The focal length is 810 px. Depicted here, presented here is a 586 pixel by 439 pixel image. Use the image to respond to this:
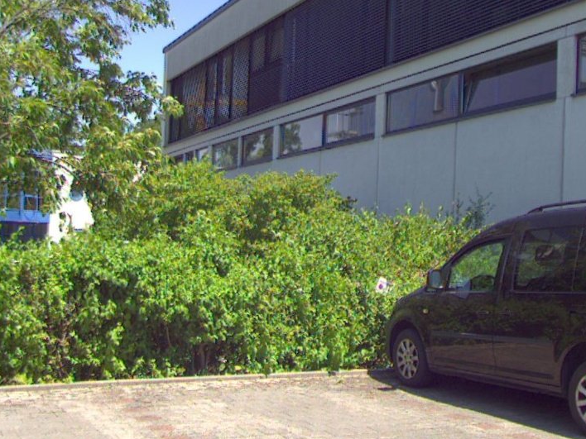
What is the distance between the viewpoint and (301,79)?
2260 cm

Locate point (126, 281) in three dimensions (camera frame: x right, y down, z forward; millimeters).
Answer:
(-1735, 619, 8392)

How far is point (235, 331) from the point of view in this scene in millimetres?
8986

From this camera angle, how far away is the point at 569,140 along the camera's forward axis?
13.3m

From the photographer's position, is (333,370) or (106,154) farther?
(106,154)

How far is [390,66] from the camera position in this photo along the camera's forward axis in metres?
18.2

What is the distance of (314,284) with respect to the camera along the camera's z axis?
9.81 m

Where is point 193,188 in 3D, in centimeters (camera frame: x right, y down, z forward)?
(-273, -79, 2209)

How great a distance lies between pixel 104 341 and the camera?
27.6 feet

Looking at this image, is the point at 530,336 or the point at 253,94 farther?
the point at 253,94

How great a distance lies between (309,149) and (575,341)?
15238 mm

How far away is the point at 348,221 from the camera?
13.4m

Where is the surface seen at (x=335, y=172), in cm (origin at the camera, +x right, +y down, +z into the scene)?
(105, -112, 2035)

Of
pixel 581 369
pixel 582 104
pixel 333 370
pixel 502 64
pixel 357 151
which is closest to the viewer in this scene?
pixel 581 369

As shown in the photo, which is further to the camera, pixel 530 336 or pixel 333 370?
pixel 333 370

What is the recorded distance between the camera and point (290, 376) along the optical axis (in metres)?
8.85

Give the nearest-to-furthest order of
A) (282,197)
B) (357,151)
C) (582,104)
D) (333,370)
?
(333,370)
(582,104)
(282,197)
(357,151)

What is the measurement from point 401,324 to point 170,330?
8.30 ft

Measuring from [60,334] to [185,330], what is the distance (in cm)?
132

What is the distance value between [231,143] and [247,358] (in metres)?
20.6

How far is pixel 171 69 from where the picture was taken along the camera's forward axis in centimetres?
3309

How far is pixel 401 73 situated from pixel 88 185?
887 cm

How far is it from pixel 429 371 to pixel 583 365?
119 inches
